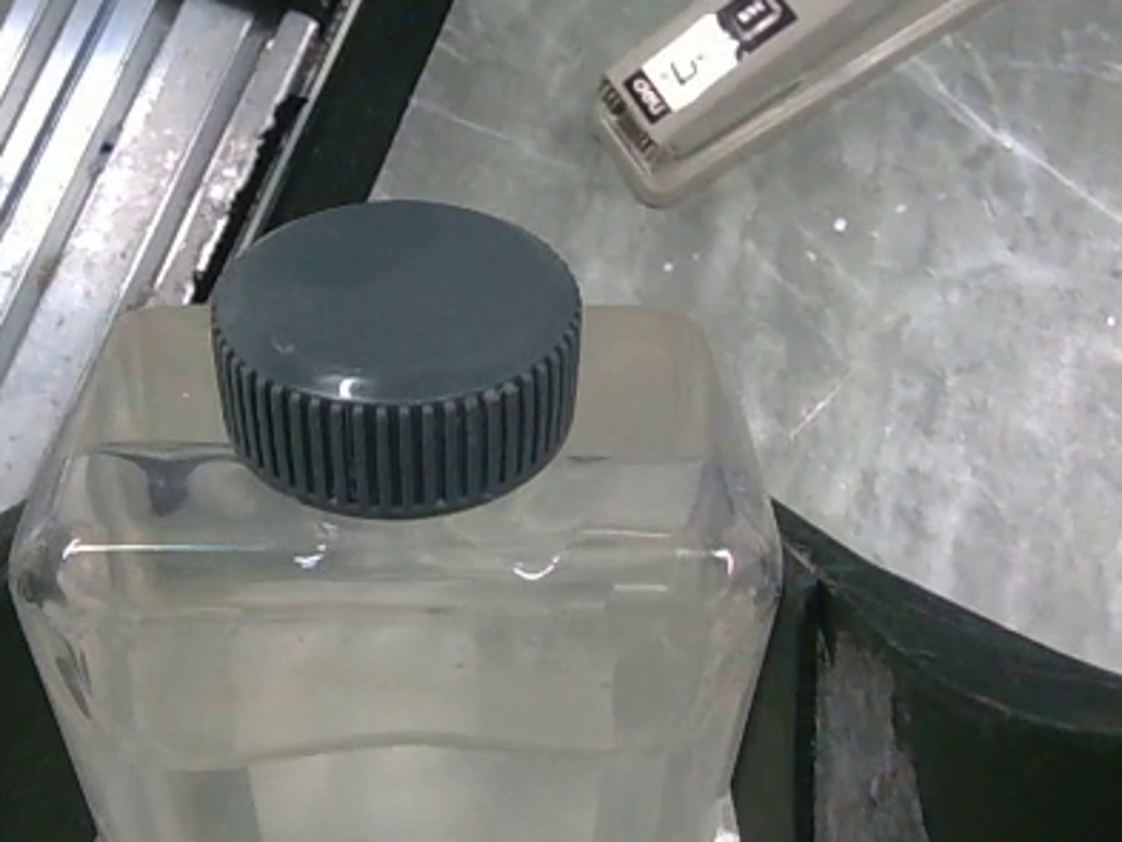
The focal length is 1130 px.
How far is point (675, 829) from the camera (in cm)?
11.2
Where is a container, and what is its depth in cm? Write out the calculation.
Location: (398, 560)
Endpoints: (24, 627), (769, 627)
Span in pixels = 769 − 24 = 745 px
Actual span ≈ 6.8 cm
Distance = focal length × actual span ÷ span in pixels = 1130 × 6.8 ÷ 745 = 10.3 cm
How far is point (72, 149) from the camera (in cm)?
31.5
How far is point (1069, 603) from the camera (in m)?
0.26
